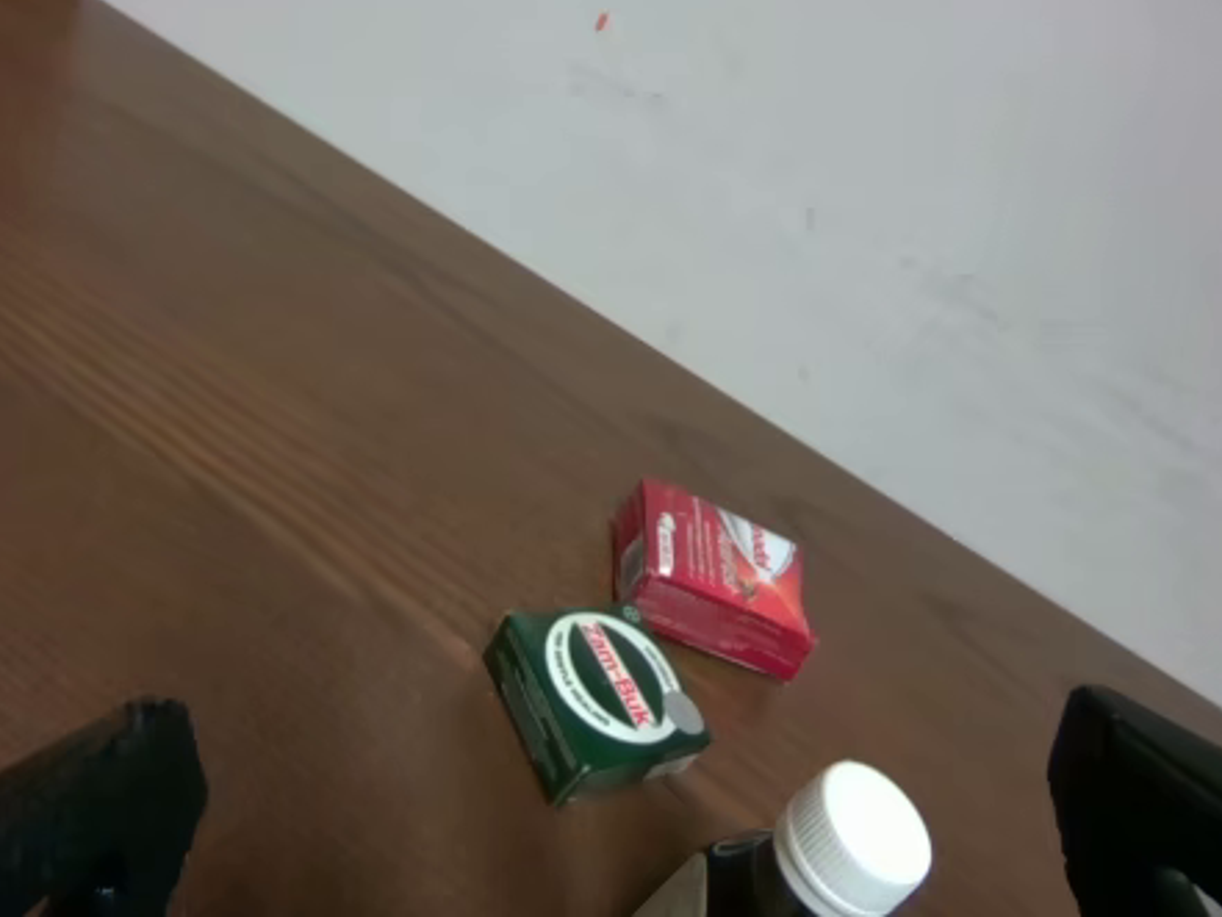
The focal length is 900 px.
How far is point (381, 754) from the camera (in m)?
0.282
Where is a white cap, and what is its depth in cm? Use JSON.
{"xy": [854, 843], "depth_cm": 19.2}
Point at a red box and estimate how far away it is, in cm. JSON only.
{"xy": [705, 569], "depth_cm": 38.4}
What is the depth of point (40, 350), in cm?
34.8
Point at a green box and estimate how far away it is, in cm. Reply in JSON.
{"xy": [608, 721], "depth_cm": 30.1}
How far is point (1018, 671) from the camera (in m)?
0.526
